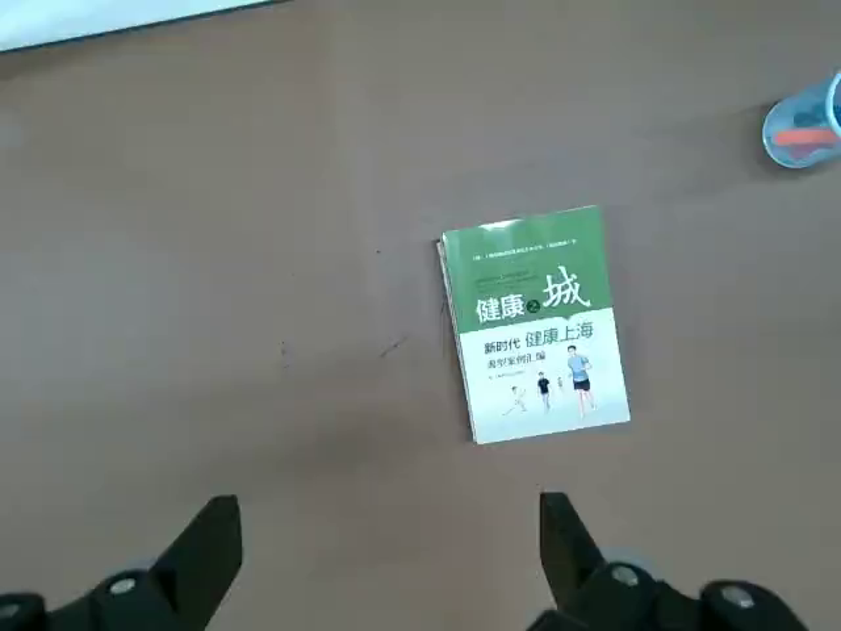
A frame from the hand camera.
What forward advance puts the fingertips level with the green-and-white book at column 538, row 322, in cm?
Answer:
40.8
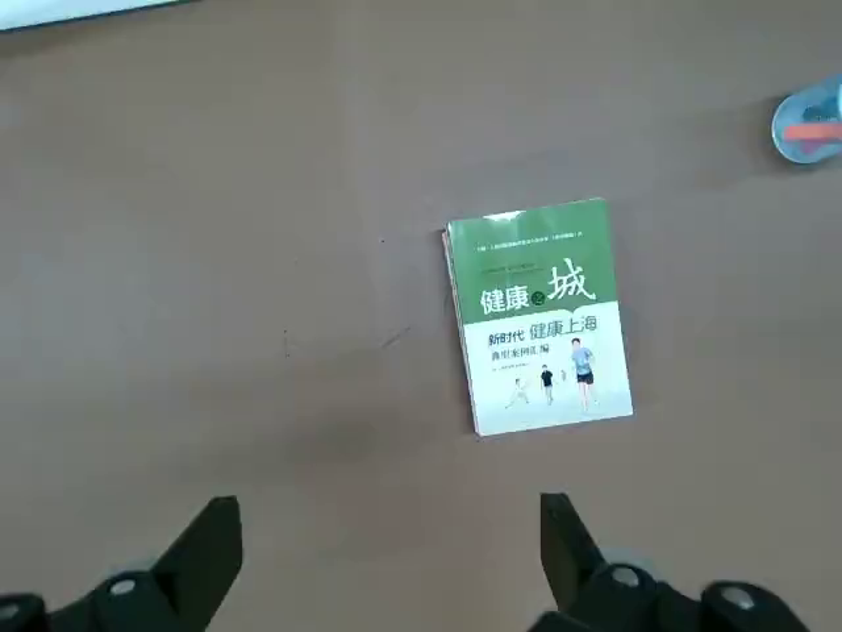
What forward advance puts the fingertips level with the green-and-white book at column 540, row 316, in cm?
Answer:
40.7
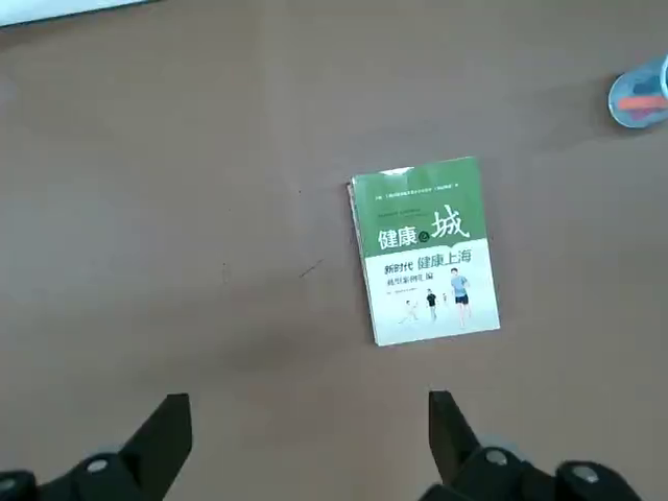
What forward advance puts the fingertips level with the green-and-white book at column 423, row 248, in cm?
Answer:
40.7
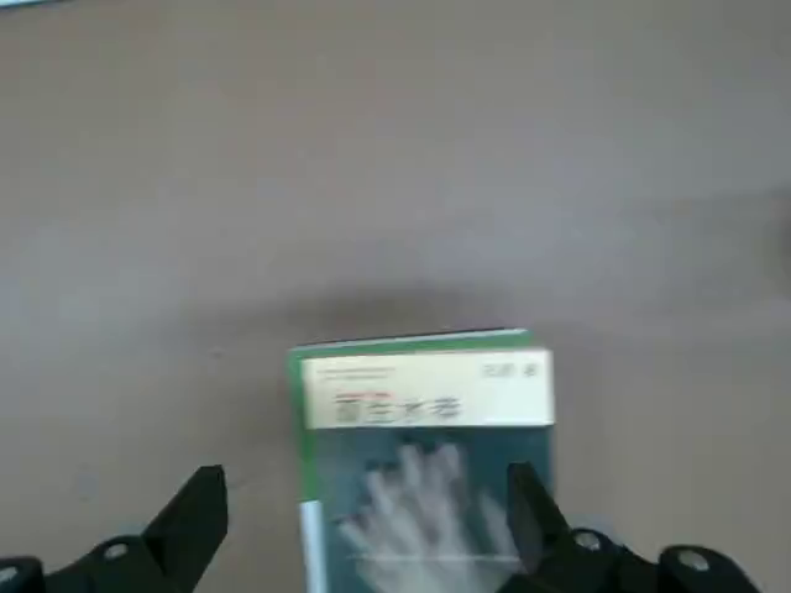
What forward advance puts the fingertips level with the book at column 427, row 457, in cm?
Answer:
16.9
